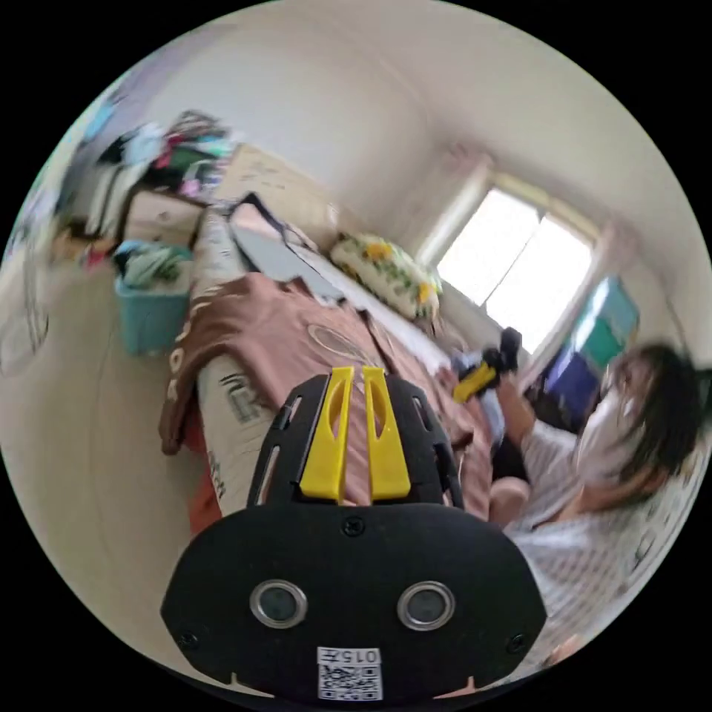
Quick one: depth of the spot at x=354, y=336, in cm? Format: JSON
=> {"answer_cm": 58.7}
